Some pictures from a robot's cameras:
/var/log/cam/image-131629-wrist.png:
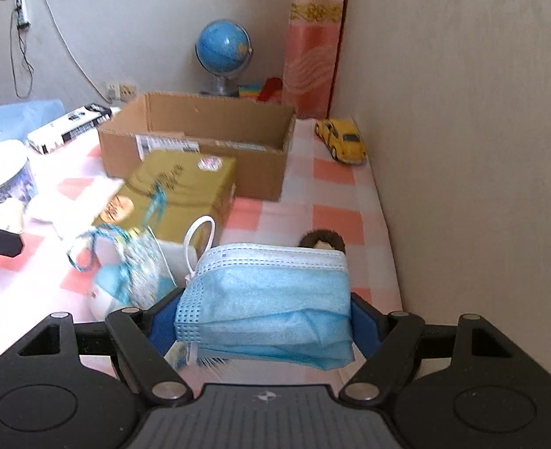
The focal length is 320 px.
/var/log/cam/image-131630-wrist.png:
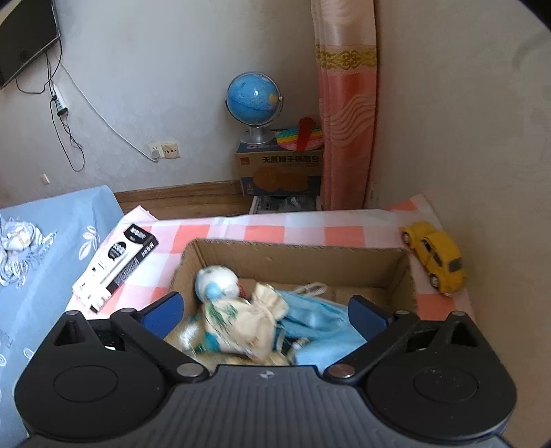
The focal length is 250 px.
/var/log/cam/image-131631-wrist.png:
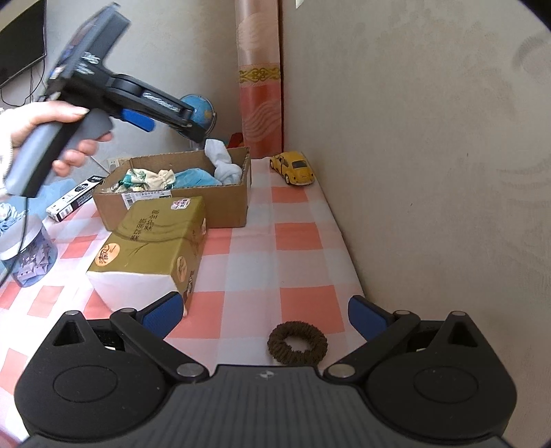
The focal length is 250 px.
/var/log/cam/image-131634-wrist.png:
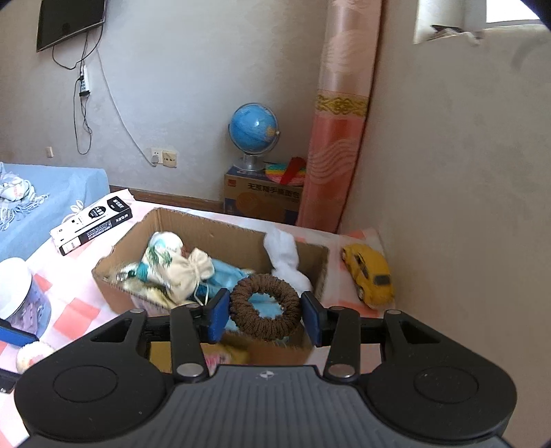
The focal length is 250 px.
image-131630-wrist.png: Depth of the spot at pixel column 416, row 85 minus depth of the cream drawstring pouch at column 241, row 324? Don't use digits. Fifteen centimetres.
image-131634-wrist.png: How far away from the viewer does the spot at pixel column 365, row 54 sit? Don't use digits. Fifty-four centimetres.
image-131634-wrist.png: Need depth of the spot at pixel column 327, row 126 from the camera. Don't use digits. Sixty-seven centimetres.
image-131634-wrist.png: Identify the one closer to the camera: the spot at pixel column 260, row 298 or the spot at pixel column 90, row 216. The spot at pixel column 260, row 298.
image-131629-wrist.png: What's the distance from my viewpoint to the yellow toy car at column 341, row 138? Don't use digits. Forty-five centimetres.
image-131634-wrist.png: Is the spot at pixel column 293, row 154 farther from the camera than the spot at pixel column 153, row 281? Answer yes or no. Yes.
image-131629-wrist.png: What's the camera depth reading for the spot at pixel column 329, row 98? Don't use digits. Ninety-three centimetres.
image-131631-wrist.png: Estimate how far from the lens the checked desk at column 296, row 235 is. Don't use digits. Thirty-three centimetres.
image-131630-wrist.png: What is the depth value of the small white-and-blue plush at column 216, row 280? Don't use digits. Twenty-five centimetres.
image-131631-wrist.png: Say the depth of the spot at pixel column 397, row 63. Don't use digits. Fifteen centimetres.
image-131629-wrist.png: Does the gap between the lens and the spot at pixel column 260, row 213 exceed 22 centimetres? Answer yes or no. Yes.
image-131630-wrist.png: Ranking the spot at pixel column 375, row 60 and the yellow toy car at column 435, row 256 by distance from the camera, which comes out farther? The spot at pixel column 375, row 60.
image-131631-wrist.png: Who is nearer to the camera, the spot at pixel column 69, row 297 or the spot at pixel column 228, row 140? The spot at pixel column 69, row 297.
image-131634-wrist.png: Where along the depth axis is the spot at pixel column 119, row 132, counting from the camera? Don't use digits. One hundred twenty-three centimetres.
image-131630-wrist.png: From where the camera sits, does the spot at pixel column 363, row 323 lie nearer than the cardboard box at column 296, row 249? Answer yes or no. Yes.
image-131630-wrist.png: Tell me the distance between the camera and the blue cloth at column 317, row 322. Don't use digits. Twenty-one centimetres.
